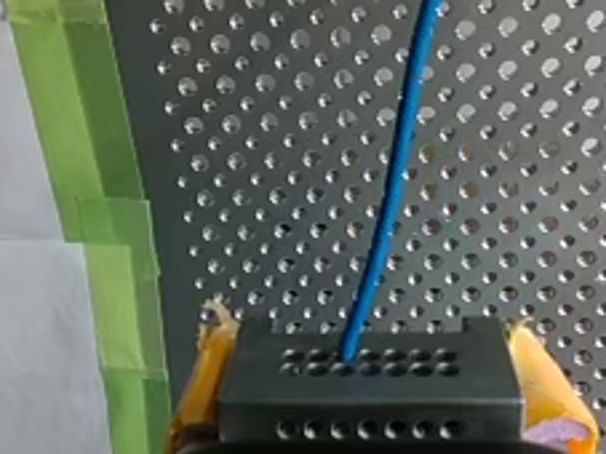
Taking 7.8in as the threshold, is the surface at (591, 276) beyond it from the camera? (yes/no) yes
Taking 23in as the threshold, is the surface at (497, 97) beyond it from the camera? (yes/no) no
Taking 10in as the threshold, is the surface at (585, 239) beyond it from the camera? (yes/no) yes
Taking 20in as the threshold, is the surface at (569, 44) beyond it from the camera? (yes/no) no
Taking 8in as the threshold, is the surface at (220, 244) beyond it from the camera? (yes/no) yes
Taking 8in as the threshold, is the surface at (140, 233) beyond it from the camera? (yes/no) yes
